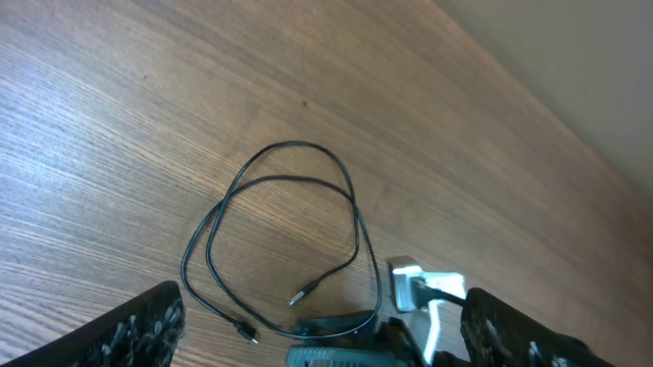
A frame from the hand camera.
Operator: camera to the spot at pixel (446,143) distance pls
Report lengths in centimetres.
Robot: about 43.6 centimetres
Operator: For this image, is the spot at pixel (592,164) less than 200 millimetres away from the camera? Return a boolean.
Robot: false
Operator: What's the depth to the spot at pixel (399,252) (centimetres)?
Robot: about 37.8 centimetres
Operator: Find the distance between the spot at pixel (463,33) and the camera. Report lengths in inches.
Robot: about 19.0 inches
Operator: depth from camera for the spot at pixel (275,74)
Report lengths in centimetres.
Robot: about 33.8 centimetres
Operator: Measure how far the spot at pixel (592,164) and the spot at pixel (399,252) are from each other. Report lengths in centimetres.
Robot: about 47.4 centimetres
